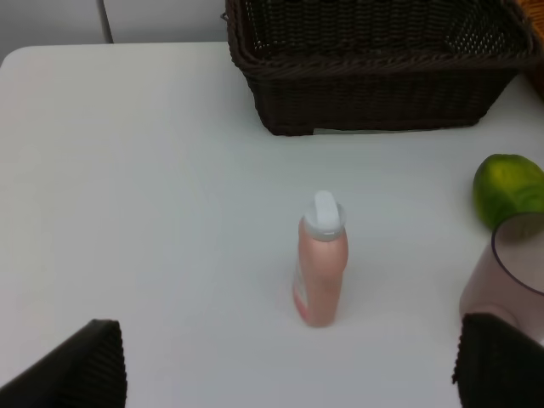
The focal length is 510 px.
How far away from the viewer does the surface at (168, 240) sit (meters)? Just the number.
0.451
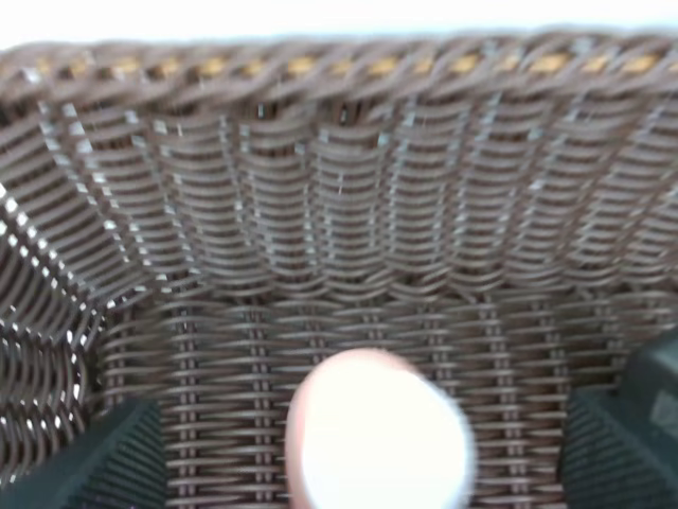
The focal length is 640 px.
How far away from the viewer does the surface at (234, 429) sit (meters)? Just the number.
0.205
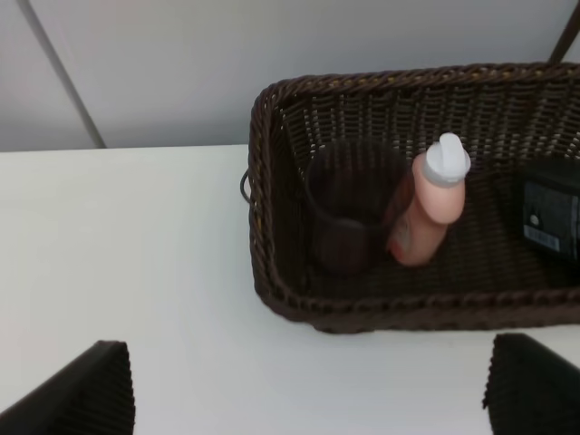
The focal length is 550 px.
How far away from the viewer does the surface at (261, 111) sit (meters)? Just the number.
0.395
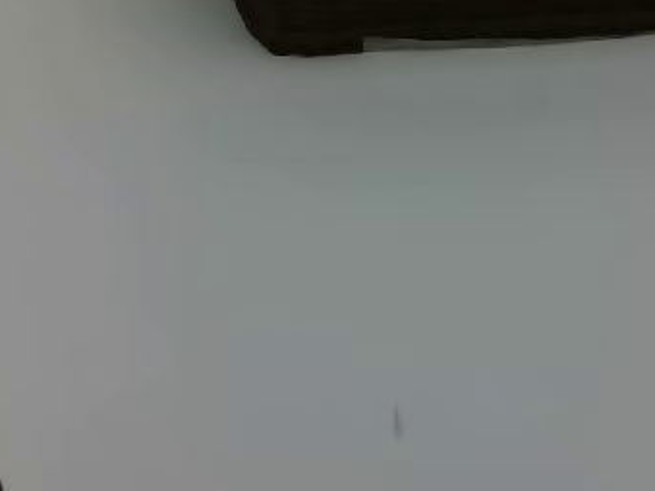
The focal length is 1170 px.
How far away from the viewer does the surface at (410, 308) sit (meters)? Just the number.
0.452
